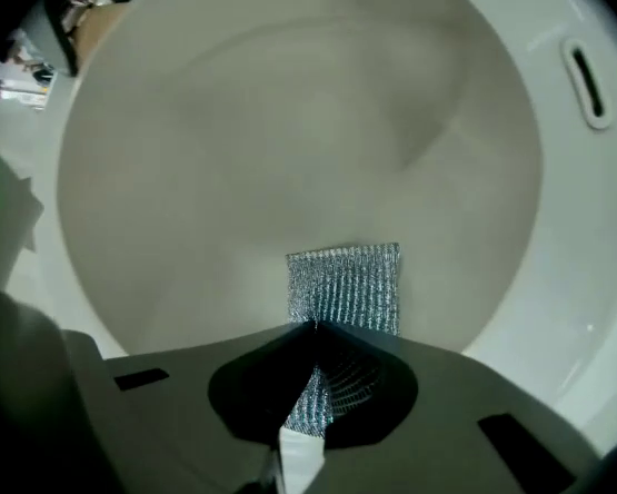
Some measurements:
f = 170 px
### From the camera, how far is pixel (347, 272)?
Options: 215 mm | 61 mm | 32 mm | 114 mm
114 mm

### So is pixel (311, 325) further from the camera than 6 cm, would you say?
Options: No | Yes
Yes

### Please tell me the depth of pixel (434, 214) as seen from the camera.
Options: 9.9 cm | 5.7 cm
9.9 cm

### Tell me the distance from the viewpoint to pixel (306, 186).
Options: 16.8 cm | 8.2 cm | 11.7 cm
11.7 cm

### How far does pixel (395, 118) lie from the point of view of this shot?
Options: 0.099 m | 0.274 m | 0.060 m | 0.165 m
0.099 m

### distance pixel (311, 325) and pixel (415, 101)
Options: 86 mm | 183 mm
183 mm

